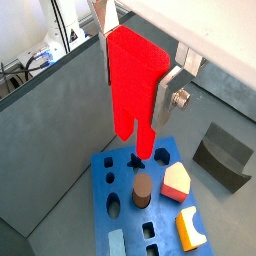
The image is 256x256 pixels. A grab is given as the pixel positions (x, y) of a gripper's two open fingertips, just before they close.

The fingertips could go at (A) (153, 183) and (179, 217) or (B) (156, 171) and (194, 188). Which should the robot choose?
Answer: B

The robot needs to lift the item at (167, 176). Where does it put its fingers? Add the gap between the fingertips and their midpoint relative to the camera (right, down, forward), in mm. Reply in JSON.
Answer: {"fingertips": [[160, 171], [191, 196]], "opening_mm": 76, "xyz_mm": [113, 93, 351]}

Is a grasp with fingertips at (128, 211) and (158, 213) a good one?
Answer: No

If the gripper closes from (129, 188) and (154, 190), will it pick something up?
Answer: Yes

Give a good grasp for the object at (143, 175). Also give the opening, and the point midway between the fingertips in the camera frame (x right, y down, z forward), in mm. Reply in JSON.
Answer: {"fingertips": [[128, 187], [155, 196]], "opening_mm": 60, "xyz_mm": [37, 104, 345]}

